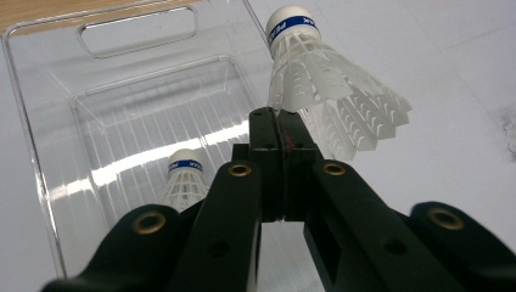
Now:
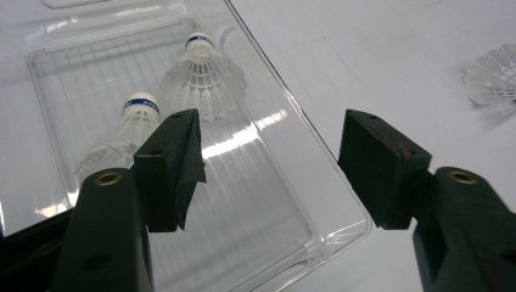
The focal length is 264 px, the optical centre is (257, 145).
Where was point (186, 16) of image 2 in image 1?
[225, 53]
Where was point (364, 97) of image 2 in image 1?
[402, 147]
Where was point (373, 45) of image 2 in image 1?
[412, 87]
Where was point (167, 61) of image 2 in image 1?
[206, 104]
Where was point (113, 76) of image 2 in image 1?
[153, 121]
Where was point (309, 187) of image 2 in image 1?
hidden
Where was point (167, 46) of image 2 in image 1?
[205, 87]
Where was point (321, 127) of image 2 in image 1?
hidden
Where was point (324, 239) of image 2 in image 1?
out of view
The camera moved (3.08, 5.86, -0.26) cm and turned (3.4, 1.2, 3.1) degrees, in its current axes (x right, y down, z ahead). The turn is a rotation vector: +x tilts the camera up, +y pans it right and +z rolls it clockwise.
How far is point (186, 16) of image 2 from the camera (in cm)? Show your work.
In image 1: (225, 53)
Lens distortion: small
Without the rotation = (225, 53) rotated by (-3.4, -1.2, -3.1) degrees = (216, 72)
Parallax in y = 72 − 16 = 56 px
Pixels from centre = 72 − 145 = -73 px
Depth = (focal length × move down − pixels from centre × move ahead) ÷ parallax = (264 × 5.86 − (-73) × (-0.26)) ÷ 56 = (1547.04 − 18.98) ÷ 56 = 1528.06 ÷ 56 = 27.3 cm
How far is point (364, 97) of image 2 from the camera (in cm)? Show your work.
In image 1: (402, 147)
Lens distortion: small
Without the rotation = (402, 147) rotated by (-3.4, -1.2, -3.1) degrees = (395, 155)
Parallax in y = 155 − 97 = 58 px
Pixels from centre = 155 − 145 = 10 px
Depth = (focal length × move down − pixels from centre × move ahead) ÷ parallax = (264 × 5.86 − 10 × (-0.26)) ÷ 58 = (1547.04 − (-2.6)) ÷ 58 = 1549.64 ÷ 58 = 26.7 cm
